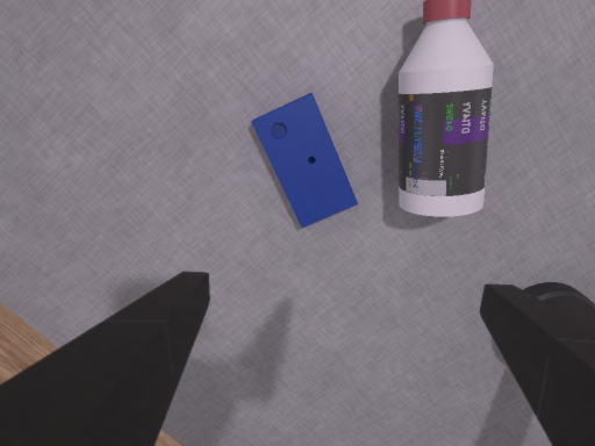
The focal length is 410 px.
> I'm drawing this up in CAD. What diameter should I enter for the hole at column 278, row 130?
approx. 12 mm
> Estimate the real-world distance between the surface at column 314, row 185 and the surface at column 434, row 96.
approx. 109 mm
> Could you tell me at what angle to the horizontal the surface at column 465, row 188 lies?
approx. 13 degrees
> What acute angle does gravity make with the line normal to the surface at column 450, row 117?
approx. 12 degrees
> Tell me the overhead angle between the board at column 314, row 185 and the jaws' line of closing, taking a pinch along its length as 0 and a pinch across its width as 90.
approx. 65 degrees
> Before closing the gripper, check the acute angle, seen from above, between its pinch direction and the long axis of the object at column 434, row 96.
approx. 84 degrees
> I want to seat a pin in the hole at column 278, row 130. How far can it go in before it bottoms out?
approx. 4 mm
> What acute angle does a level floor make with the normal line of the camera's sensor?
approx. 70 degrees
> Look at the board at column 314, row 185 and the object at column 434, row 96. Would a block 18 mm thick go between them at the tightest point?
yes
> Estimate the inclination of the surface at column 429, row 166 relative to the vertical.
approx. 56 degrees
